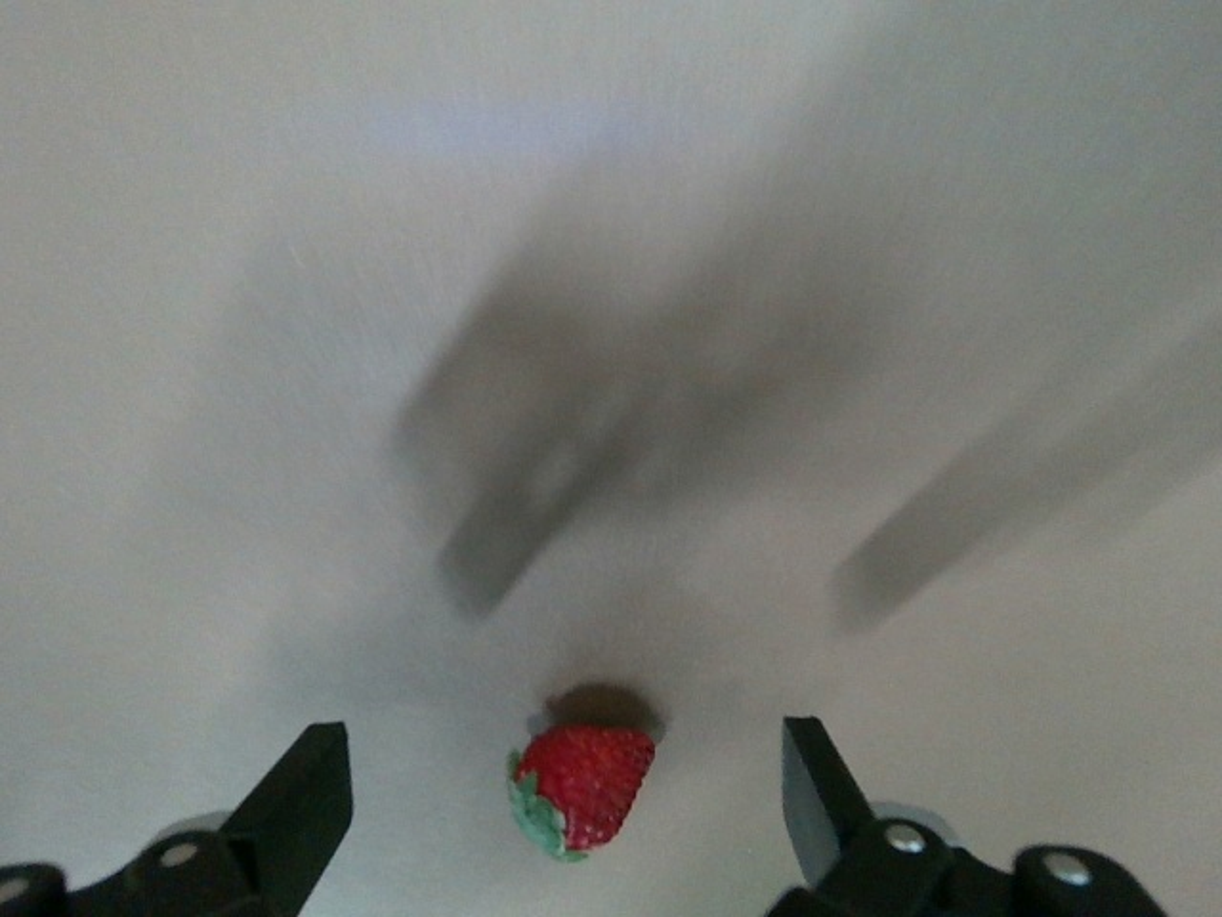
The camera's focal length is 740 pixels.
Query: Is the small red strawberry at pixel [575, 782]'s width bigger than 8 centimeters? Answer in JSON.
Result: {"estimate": false}
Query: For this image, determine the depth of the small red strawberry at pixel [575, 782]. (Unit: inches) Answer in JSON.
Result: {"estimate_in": 7.4}
